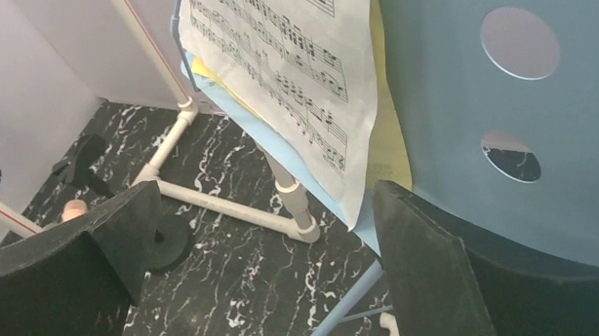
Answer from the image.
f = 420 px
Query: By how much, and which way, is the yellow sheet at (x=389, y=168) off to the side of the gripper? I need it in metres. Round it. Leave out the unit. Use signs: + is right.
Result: 0.06
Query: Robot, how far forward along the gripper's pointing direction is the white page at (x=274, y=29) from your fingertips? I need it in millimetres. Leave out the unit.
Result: 79
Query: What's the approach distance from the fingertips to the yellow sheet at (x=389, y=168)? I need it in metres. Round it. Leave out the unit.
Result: 0.03
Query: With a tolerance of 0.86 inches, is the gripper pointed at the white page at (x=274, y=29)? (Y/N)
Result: Y.
